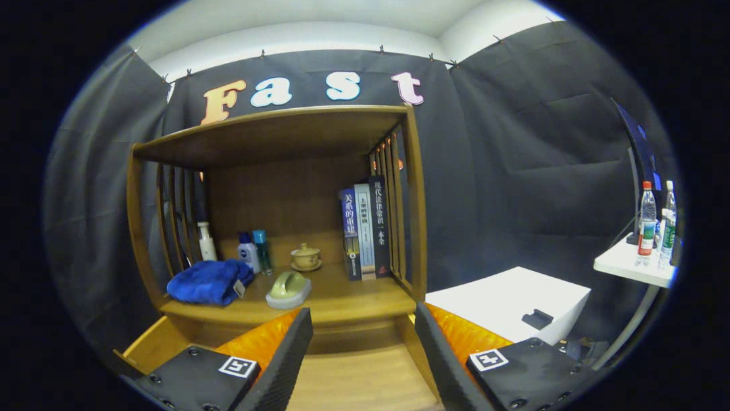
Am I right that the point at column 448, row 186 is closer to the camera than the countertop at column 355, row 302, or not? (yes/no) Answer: no
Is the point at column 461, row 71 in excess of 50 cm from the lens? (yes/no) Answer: yes
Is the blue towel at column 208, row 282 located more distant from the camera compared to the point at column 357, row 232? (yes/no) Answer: no
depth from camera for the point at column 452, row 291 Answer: 66.2 cm
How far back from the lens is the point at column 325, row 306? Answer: 38.0 cm
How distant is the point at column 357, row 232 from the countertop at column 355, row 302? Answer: 19.0 cm
